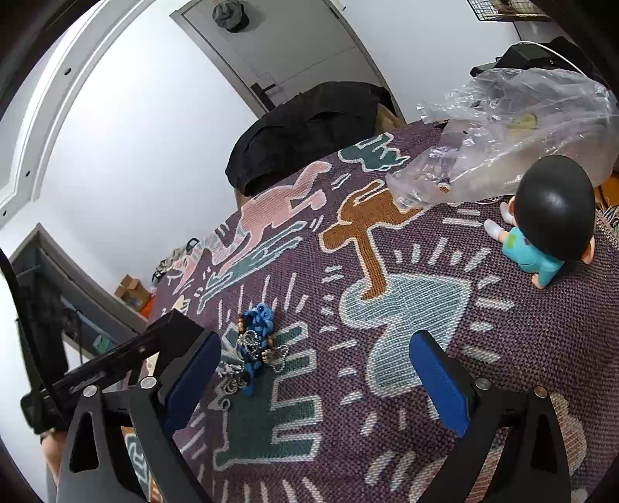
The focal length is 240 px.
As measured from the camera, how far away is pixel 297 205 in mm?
414

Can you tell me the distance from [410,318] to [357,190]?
0.221 metres

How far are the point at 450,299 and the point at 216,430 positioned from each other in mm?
251

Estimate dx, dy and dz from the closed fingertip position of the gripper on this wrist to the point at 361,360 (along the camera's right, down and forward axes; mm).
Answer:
(36, 36, 41)

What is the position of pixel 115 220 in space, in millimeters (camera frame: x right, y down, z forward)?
(-1854, -431, 1627)

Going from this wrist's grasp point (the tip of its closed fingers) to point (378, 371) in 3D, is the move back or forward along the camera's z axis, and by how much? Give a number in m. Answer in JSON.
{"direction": "forward", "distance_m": 0.027}

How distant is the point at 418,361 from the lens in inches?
3.90

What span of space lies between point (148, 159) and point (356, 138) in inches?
67.76

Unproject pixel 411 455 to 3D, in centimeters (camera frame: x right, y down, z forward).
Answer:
(5.8, 11.2, 9.9)

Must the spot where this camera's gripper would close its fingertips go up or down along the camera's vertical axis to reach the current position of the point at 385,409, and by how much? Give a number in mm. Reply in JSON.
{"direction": "down", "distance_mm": 59}

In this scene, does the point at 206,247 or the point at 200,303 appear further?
the point at 206,247

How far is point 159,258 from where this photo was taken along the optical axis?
1971mm

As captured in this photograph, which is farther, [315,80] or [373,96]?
[315,80]

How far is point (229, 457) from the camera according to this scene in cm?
15.8

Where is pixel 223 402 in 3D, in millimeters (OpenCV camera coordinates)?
(-95, 143, 209)

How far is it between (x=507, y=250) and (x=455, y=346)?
0.084 metres

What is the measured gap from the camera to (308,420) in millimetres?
156

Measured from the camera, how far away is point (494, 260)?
152 mm

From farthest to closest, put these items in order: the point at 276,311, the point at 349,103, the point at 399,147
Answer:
the point at 349,103
the point at 399,147
the point at 276,311

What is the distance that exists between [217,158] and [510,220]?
5.785ft

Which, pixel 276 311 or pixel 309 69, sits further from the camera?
pixel 309 69

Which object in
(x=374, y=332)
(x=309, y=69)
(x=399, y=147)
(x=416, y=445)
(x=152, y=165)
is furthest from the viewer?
(x=152, y=165)

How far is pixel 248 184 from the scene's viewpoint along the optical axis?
610mm

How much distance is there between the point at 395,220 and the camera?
0.811ft

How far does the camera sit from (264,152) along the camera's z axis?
1.911 feet

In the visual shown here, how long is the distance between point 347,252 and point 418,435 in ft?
0.639

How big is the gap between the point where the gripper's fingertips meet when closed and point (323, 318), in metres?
0.090
